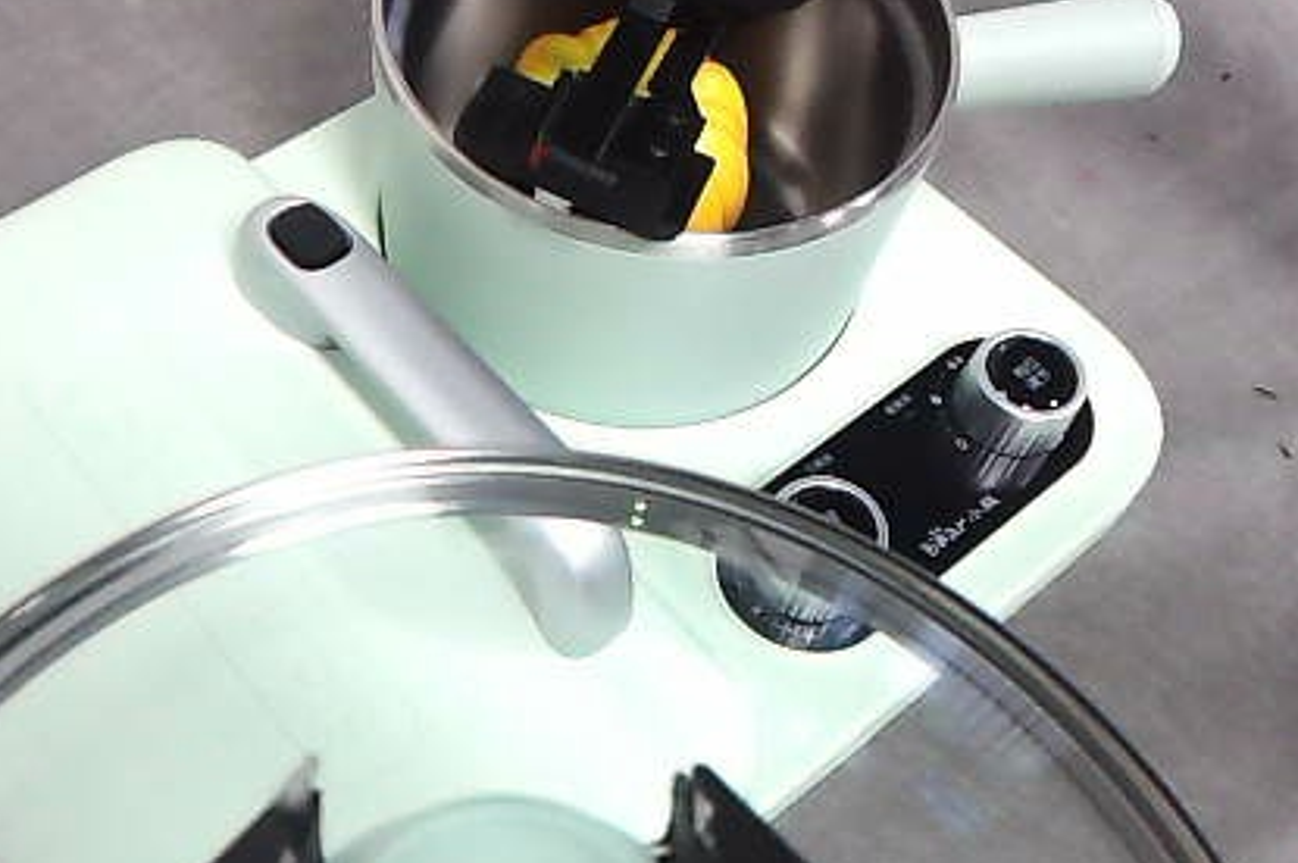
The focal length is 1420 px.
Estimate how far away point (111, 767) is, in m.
0.321
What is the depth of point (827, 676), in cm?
36.3
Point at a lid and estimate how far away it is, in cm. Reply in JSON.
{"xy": [326, 630], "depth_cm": 34.2}
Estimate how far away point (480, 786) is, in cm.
32.3
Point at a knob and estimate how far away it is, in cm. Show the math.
Pixel: (1021, 389)
Opposite edges: (973, 461), (1053, 342)
Size in the image = √((1053 - 973)² + (461 - 342)²) = 143 px
Actual size ≈ 4.2 cm
Depth = focal length × actual size / size in the image = 1420 × 4.2 / 143 = 41.7 cm
